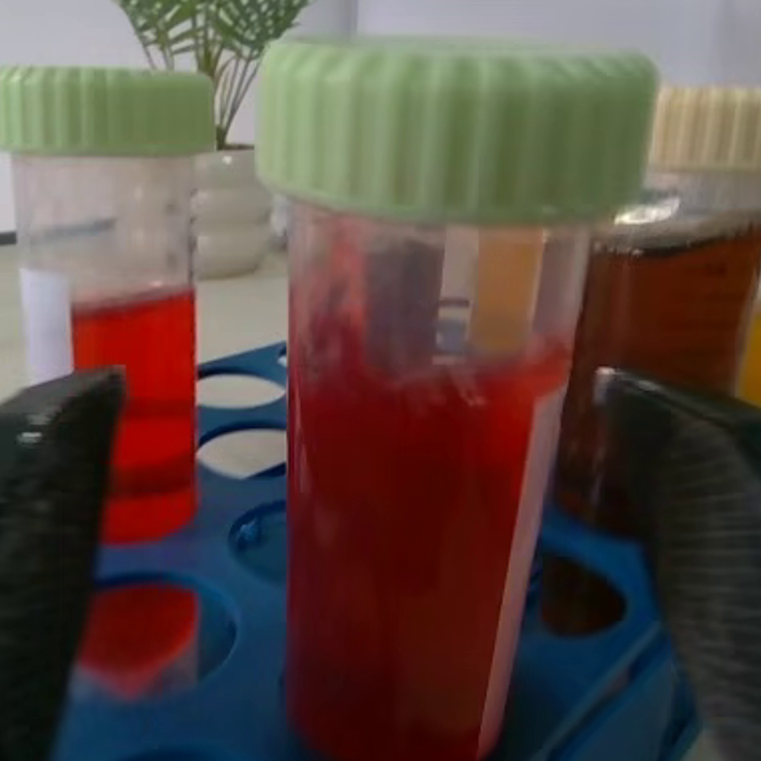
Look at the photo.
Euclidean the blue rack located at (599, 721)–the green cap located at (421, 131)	3 inches.
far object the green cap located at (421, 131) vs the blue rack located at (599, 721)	The blue rack.
